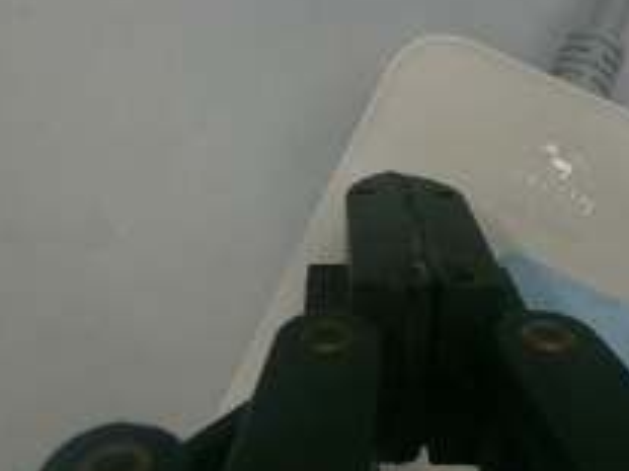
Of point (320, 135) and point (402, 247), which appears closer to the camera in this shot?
point (402, 247)

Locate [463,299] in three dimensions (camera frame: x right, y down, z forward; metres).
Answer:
(0.016, 0.007, 0.072)

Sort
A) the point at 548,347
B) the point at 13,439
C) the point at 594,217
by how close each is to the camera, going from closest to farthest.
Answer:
the point at 548,347 < the point at 594,217 < the point at 13,439

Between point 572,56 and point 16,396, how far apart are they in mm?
129

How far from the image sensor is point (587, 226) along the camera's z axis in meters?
0.108

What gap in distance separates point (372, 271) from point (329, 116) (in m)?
0.072

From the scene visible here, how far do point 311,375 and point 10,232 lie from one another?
0.100 meters

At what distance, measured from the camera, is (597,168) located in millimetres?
110

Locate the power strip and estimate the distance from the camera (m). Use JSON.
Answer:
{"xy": [609, 180], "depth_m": 0.109}

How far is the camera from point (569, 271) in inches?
4.23

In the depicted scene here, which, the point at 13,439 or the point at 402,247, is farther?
the point at 13,439

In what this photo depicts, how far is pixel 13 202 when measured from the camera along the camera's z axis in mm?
141

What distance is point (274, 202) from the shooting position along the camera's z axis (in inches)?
5.49

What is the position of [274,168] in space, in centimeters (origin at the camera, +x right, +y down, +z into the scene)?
(-0.8, -1.4, 14.0)

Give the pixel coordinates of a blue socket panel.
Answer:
(594,323)

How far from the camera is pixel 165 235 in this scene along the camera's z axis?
0.139 meters

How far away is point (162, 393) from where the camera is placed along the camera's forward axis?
135 millimetres

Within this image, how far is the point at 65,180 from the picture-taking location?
0.465 ft

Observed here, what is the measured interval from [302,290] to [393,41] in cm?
7.5
